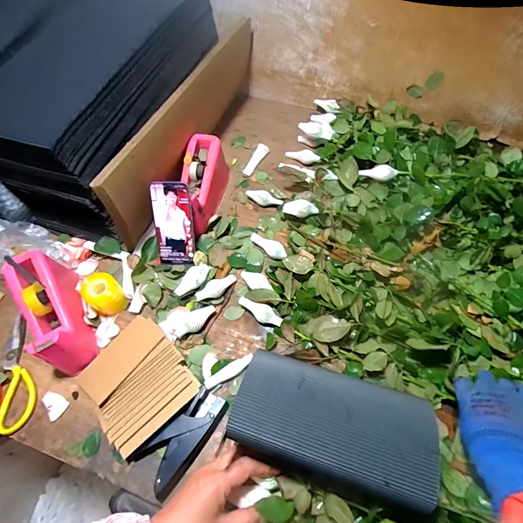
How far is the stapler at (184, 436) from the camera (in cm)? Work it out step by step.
Edge pixels: (227, 401), (155, 496)
Actual span across the view ≈ 18.2 cm
Apparent span = √((227 - 155)² + (496 - 401)²) = 119 px
Focal length ≈ 330 px
Depth = focal length × actual span / apparent span = 330 × 18.2 / 119 = 50.5 cm
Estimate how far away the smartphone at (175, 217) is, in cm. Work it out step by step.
Edge pixels: (168, 181), (179, 264)
Actual span across the view ≈ 15.8 cm
Apparent span = √((179 - 168)² + (264 - 181)²) = 84 px
Depth = focal length × actual span / apparent span = 330 × 15.8 / 84 = 62.1 cm
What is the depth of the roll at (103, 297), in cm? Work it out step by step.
Edge pixels: (86, 276), (121, 312)
Actual span across the view ≈ 9.1 cm
Apparent span = √((121 - 86)² + (312 - 276)²) = 50 px
Depth = focal length × actual span / apparent span = 330 × 9.1 / 50 = 60.1 cm
